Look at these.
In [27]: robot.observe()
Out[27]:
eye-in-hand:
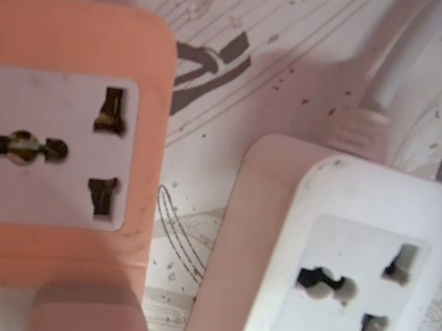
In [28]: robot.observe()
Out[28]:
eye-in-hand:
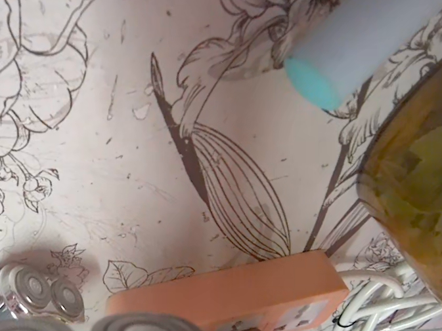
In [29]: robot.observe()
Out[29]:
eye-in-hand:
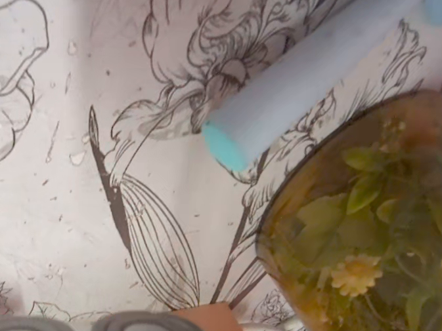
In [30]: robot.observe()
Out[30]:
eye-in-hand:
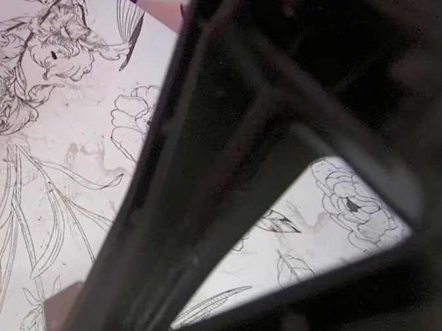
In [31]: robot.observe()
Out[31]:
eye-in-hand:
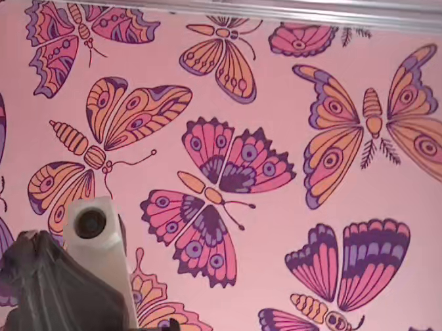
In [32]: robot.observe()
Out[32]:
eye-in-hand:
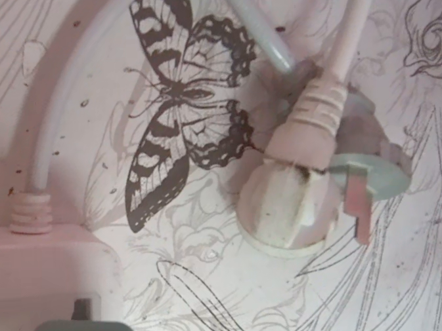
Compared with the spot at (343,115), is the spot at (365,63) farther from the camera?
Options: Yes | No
Yes
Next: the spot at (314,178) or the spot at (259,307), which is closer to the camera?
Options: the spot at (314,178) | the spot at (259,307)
the spot at (314,178)
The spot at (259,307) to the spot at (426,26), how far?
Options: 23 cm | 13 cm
13 cm
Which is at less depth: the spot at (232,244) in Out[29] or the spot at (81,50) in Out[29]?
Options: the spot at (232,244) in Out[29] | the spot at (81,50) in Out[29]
the spot at (81,50) in Out[29]
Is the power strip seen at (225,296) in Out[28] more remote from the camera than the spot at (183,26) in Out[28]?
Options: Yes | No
Yes
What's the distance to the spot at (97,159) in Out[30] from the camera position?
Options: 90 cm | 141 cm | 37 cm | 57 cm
37 cm
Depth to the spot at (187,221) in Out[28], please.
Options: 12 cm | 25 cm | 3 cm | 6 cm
25 cm
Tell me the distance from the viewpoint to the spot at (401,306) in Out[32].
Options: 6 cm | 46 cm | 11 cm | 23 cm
23 cm
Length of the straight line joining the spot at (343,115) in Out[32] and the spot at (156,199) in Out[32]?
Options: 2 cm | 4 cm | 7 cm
7 cm
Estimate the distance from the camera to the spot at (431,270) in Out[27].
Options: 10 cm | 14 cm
14 cm
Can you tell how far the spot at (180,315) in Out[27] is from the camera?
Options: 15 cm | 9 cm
15 cm
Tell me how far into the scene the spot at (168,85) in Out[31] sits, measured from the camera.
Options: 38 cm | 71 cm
71 cm
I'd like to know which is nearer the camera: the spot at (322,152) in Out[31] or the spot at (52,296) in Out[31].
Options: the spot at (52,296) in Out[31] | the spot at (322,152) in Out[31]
the spot at (52,296) in Out[31]
